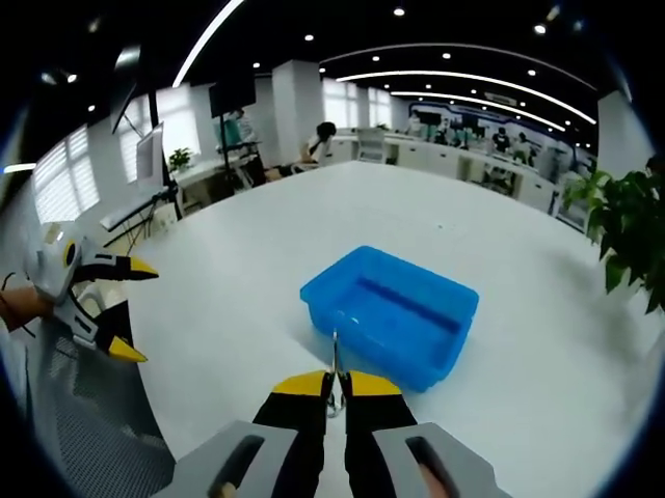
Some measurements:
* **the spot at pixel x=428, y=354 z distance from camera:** 211 mm
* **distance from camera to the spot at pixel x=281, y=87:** 3084 mm
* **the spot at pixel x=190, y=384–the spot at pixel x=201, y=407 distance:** 34 mm
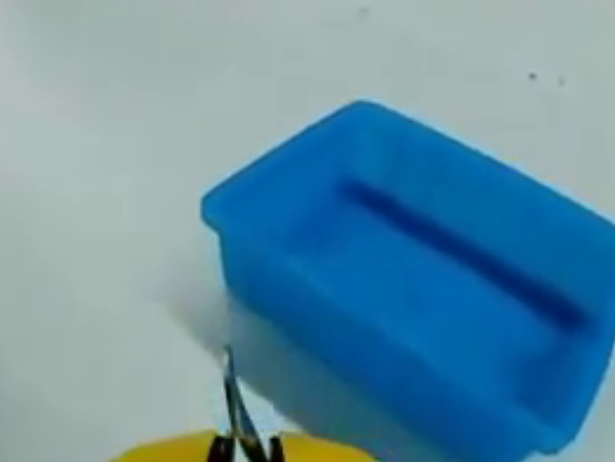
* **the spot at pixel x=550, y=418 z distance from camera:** 147 mm
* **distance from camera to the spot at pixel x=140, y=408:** 187 mm
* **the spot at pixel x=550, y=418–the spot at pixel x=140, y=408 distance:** 155 mm
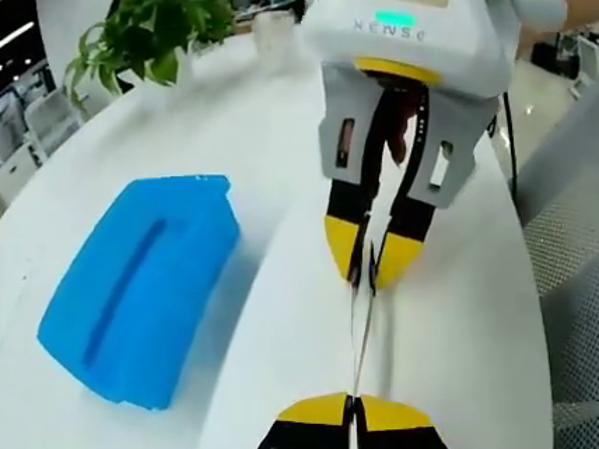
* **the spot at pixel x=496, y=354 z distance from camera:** 133 mm
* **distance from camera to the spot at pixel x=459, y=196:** 229 mm
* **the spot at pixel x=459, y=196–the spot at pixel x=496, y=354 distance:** 143 mm
